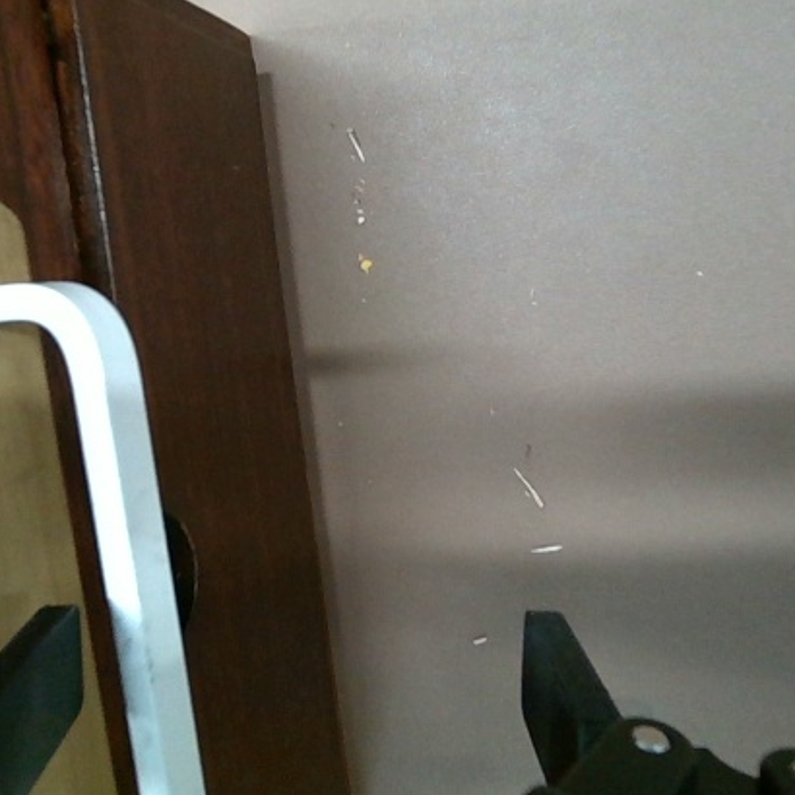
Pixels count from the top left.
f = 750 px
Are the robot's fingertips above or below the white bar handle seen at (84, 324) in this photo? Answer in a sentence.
The robot's fingertips appear below the white bar handle seen at (84, 324) in the photo.
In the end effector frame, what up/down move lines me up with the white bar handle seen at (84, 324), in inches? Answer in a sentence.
To bring the jaws onto the white bar handle seen at (84, 324) vertically in the wrist view, the gripper should travel 2.7 inches up.
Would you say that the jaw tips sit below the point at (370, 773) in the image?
No.
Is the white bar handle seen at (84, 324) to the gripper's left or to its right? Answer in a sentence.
The white bar handle seen at (84, 324) is positioned to the gripper's left.
